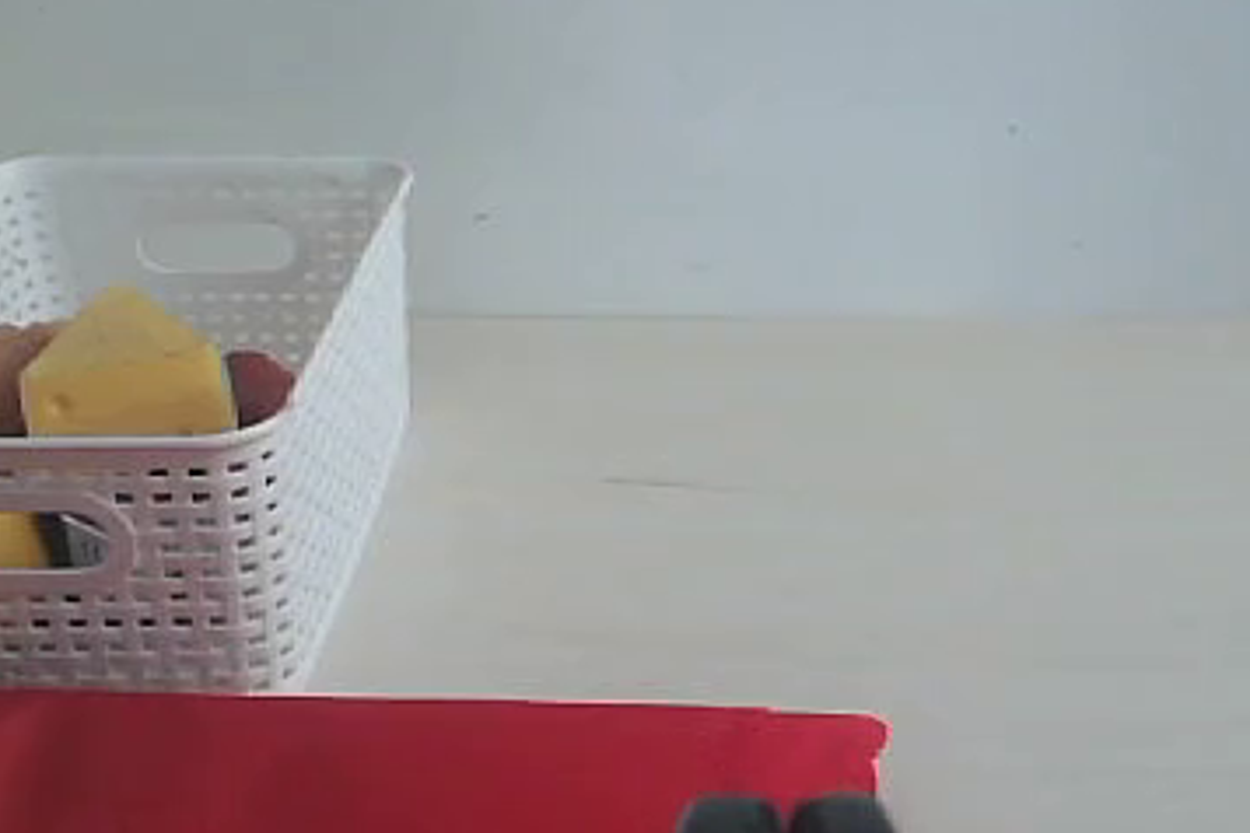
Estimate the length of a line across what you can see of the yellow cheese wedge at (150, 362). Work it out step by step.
Real size ≈ 4.9 cm
Edge pixels: (33, 362), (222, 362)
Size in the image = 222 − 33 = 189 px
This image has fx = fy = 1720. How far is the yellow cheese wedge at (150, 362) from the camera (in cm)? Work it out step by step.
Distance from the camera = focal length × real size / size in the image = 1720 × 4.9 / 189 = 44.6 cm
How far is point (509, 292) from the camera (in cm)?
70.7
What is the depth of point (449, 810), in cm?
40.9
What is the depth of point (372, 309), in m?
0.544
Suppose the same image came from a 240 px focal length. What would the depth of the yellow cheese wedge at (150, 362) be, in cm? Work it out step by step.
Distance from the camera = focal length × real size / size in the image = 240 × 4.9 / 189 = 6.2 cm
